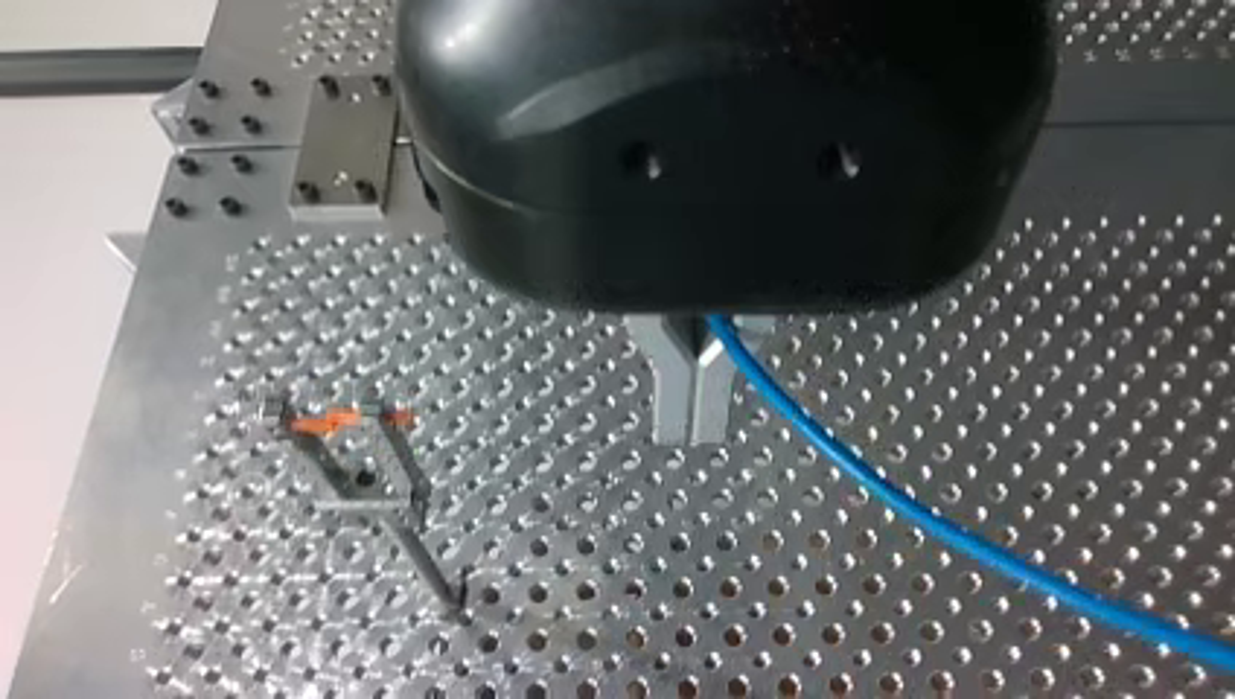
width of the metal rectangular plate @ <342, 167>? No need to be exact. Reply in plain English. For the metal rectangular plate @ <342, 167>, the width is 5 centimetres.
